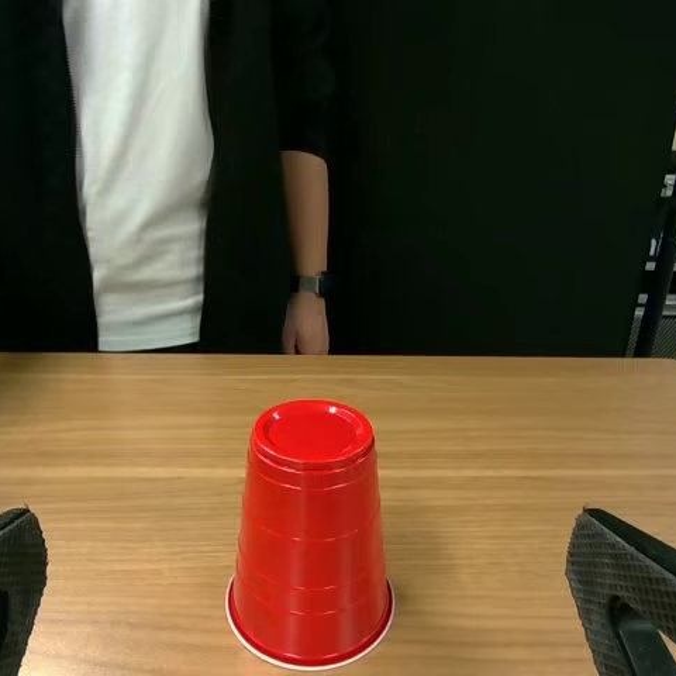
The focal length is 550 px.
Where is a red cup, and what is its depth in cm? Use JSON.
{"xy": [310, 599], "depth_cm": 27.6}
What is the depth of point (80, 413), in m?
0.51
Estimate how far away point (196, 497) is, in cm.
40.1
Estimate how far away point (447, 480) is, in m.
0.42
